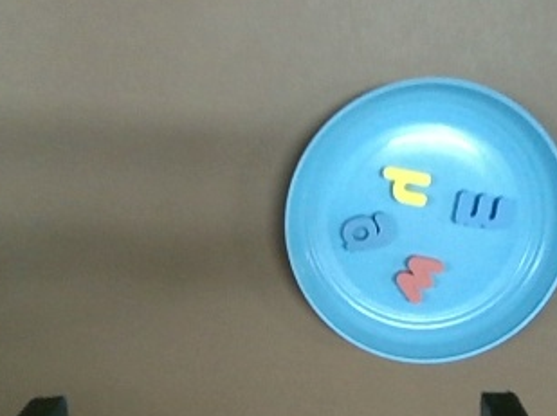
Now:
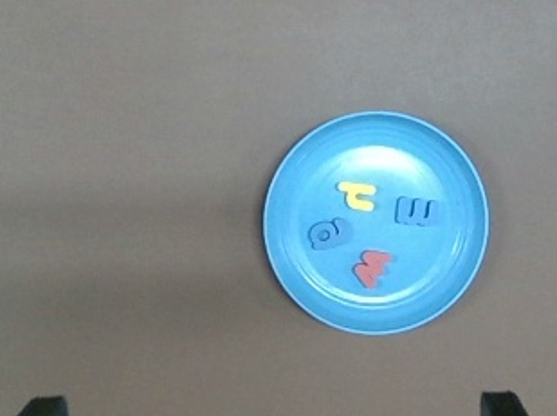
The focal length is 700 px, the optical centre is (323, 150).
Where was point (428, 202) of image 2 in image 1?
[495, 199]
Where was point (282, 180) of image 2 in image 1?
[311, 163]
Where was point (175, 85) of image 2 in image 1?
[179, 28]
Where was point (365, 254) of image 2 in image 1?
[410, 260]
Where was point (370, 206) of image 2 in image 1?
[422, 200]
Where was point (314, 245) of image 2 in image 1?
[347, 245]
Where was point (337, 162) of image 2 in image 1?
[384, 142]
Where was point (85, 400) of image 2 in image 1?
hidden
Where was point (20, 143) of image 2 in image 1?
out of view
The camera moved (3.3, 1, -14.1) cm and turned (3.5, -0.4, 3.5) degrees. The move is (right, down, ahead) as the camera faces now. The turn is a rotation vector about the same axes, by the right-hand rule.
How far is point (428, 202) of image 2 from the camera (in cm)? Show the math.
Same point in image 1: (495, 199)
Lens distortion: small
With the camera's turn undone = (495, 199) rotated by (-3.5, 0.4, -3.5) degrees = (505, 231)
Parallax in x = 505 - 428 = 77 px
Pixels from centre = 505 - 323 = 182 px
Depth = (focal length * move right - pixels from centre * move ahead) / parallax = (700 * 3.3 - 182 * (-14.1)) / 77 = (2310 - (-2566.2)) / 77 = 4876.2 / 77 = 63.3 cm
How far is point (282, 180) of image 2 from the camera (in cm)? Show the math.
Same point in image 1: (311, 163)
Lens distortion: small
With the camera's turn undone = (311, 163) rotated by (-3.5, 0.4, -3.5) degrees = (318, 206)
Parallax in x = 318 - 282 = 36 px
Pixels from centre = 318 - 323 = -5 px
Depth = (focal length * move right - pixels from centre * move ahead) / parallax = (700 * 3.3 - (-5) * (-14.1)) / 36 = (2310 - 70.5) / 36 = 2239.5 / 36 = 62.2 cm
